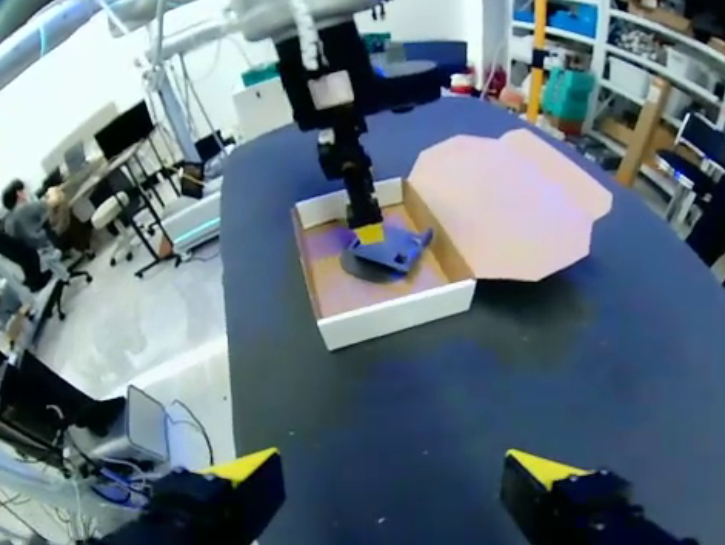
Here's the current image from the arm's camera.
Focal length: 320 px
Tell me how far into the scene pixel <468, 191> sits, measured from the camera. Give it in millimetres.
It's about 341 millimetres away.
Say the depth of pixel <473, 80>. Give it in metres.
3.145 metres or so.
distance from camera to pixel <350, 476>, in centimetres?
About 20.9 centimetres from the camera.
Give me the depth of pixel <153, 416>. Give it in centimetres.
Looks like 87.0 centimetres.
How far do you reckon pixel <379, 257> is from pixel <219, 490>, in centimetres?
About 28.9 centimetres.
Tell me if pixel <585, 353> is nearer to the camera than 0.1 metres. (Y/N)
N
